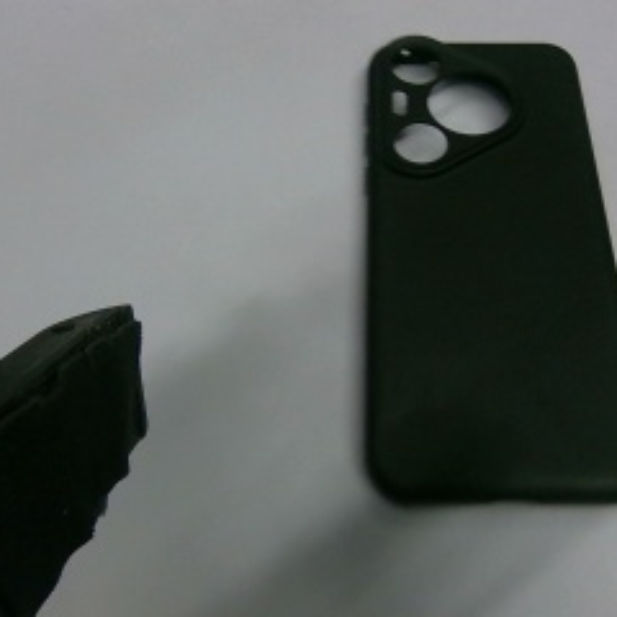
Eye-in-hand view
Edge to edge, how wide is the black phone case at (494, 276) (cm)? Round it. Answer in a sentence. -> Side to side, the width of the black phone case at (494, 276) is about 8cm.
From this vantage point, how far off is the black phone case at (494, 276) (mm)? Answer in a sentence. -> The depth of the black phone case at (494, 276) is 171mm.
